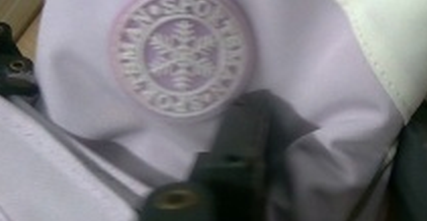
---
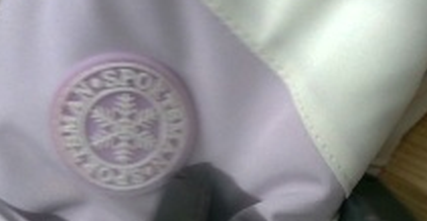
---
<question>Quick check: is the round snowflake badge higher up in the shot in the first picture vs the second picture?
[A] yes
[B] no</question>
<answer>A</answer>
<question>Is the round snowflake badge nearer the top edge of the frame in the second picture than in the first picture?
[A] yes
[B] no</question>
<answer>B</answer>
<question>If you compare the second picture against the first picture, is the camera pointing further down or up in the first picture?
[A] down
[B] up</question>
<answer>A</answer>
